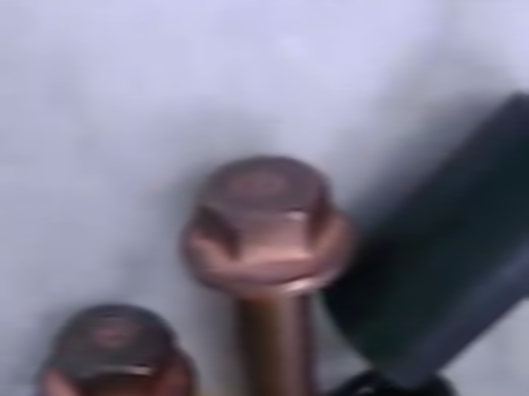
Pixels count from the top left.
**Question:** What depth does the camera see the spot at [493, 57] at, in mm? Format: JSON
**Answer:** {"answer_mm": 105}

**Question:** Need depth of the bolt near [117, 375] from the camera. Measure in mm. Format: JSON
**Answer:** {"answer_mm": 98}

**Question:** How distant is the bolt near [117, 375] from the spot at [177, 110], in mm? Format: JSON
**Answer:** {"answer_mm": 34}

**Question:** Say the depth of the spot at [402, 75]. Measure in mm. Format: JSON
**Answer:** {"answer_mm": 105}

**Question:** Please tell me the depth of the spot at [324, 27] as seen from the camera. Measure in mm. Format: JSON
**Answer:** {"answer_mm": 102}

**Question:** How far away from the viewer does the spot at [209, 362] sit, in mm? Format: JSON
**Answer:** {"answer_mm": 121}

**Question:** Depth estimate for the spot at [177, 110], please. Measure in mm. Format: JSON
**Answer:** {"answer_mm": 105}

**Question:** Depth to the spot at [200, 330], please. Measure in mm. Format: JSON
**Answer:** {"answer_mm": 119}

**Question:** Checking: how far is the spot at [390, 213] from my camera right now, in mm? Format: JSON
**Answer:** {"answer_mm": 112}

